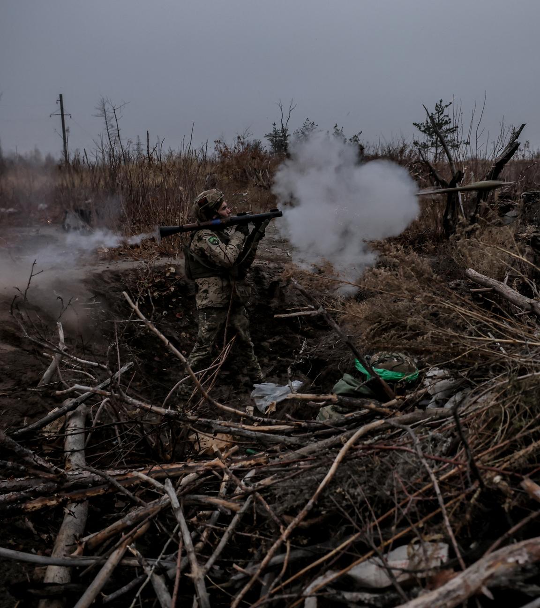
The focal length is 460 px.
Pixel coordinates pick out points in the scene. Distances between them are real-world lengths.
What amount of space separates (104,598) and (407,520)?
1.25m

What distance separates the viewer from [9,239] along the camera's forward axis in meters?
7.16

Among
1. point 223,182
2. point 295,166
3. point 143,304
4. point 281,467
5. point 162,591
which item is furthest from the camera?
point 223,182

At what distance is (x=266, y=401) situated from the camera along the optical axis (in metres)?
4.50

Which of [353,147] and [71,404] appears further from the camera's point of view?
[353,147]

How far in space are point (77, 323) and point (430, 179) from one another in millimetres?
6447

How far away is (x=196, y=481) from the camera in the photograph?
2178mm

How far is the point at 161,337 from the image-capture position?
2312 mm

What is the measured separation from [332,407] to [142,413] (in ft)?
4.68

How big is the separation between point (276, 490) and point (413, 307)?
1239 mm

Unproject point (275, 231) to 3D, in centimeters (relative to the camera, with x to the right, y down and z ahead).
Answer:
(12, -144, 909)

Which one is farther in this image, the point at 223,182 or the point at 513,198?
the point at 223,182

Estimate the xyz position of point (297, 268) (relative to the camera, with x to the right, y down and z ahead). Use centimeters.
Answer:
(19, -24, 311)

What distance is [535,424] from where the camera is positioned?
187 centimetres

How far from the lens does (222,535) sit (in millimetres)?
2137

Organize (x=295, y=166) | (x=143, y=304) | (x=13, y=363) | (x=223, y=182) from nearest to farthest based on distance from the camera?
1. (x=13, y=363)
2. (x=143, y=304)
3. (x=295, y=166)
4. (x=223, y=182)

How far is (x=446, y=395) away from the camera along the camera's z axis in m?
2.56

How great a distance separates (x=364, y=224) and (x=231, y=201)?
3.17 metres

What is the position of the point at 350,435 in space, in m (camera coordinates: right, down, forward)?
(0.37, 0.61, 2.12)

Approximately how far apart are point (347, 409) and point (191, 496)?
1.23 meters

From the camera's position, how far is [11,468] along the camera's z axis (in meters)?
2.23

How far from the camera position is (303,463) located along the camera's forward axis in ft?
6.73

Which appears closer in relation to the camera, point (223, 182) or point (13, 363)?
point (13, 363)
